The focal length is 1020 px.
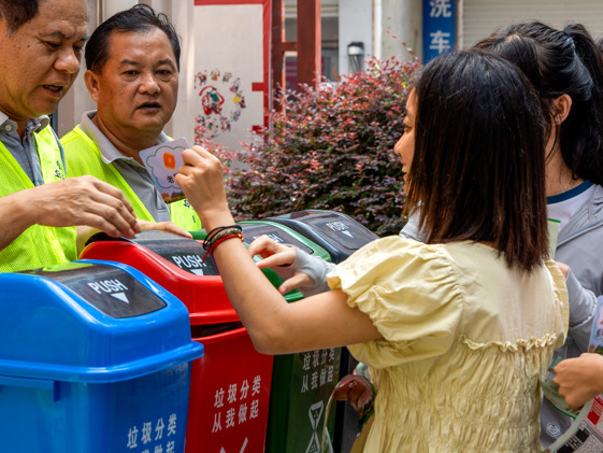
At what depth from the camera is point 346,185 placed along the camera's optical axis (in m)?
5.41

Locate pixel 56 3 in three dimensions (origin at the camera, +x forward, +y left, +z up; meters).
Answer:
(2.29, 0.56, 0.50)

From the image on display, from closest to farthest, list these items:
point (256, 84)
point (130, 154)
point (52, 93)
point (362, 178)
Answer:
point (52, 93) → point (130, 154) → point (362, 178) → point (256, 84)

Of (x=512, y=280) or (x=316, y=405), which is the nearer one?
(x=512, y=280)

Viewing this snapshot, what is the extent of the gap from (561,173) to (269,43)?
653 centimetres

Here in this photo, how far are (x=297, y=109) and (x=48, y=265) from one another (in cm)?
379

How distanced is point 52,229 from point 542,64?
127cm

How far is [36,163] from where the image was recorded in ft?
7.99

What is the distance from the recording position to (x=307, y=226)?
285 centimetres

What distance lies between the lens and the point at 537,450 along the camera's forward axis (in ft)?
6.89

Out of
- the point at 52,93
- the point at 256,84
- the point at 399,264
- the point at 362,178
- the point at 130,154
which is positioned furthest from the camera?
the point at 256,84

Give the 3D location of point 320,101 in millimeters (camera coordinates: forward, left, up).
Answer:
(5754, -107, 699)

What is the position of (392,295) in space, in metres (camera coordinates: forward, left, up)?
(1.82, -0.16, -0.12)

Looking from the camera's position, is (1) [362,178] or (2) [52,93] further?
(1) [362,178]

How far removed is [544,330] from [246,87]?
7290mm

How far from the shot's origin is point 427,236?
2010 mm

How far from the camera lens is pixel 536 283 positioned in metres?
2.03

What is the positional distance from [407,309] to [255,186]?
3.97m

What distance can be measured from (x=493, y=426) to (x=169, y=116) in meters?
1.58

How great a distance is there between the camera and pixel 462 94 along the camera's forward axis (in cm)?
194

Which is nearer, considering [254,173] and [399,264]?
[399,264]

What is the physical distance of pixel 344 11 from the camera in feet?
44.3

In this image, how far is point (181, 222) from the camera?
3.23 meters
